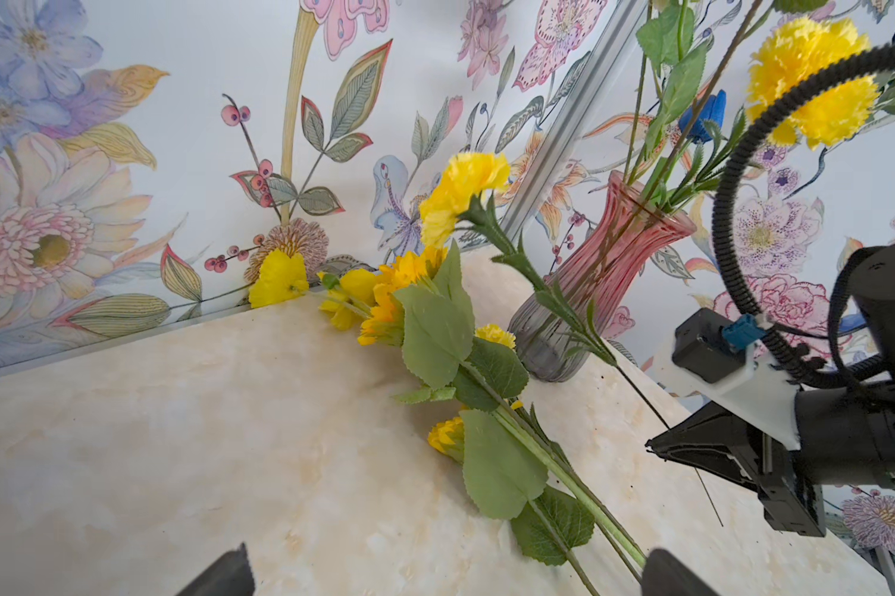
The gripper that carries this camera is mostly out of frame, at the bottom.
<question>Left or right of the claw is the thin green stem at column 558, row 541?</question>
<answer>right</answer>
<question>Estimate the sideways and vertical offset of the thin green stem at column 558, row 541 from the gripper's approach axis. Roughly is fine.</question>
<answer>right by 8 centimeters, down by 18 centimeters</answer>
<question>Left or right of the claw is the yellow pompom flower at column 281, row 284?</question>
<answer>left</answer>
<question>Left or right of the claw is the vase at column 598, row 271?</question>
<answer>right</answer>
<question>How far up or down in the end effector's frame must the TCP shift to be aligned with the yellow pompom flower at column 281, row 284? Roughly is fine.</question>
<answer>down by 3 centimeters</answer>
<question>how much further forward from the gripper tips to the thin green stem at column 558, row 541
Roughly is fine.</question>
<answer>~15 centimeters</answer>
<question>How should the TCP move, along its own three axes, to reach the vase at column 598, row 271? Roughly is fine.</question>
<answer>right by 16 centimeters, down by 4 centimeters, forward by 35 centimeters</answer>
